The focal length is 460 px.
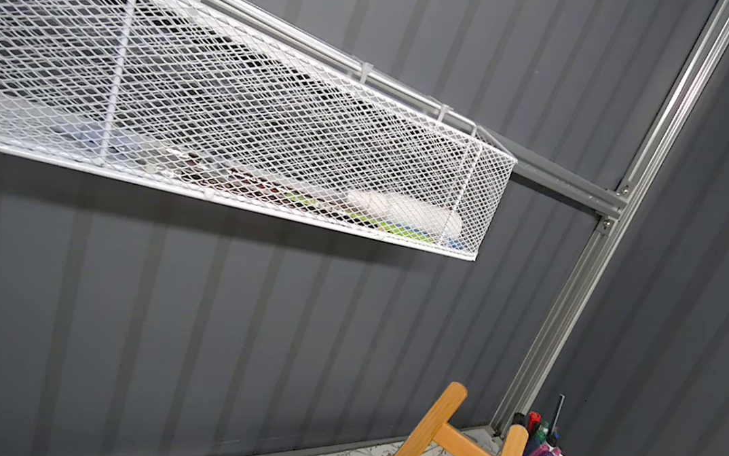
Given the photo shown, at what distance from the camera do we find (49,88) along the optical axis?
314 millimetres

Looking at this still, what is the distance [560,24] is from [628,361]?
48.8 centimetres

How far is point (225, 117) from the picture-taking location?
13.39 inches

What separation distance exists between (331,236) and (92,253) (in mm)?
218

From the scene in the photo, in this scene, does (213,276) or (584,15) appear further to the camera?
(584,15)

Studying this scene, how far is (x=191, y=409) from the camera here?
0.555m

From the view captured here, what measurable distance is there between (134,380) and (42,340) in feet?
0.298

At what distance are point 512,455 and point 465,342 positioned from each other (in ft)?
0.963

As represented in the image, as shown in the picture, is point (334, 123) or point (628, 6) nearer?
point (334, 123)

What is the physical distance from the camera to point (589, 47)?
1.869 feet

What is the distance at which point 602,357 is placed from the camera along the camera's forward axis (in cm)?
70.6

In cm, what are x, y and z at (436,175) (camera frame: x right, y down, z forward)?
(6.7, -4.3, 40.9)

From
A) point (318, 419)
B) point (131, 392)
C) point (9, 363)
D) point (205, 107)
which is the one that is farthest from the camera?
point (318, 419)

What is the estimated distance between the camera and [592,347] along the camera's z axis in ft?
2.375

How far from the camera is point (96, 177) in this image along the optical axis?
425 millimetres

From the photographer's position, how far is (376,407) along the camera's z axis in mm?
683

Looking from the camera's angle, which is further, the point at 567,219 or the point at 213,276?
the point at 567,219

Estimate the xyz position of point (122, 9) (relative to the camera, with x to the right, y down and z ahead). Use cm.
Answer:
(-13.4, -11.5, 30.2)

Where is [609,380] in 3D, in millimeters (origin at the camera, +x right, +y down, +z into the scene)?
(410, 237, 687)

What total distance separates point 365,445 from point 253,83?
52.3 cm

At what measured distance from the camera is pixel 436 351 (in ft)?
2.258

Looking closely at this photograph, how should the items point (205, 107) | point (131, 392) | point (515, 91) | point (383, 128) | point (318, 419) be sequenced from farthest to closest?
point (318, 419) > point (515, 91) > point (131, 392) > point (383, 128) > point (205, 107)

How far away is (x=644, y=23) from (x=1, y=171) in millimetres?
714
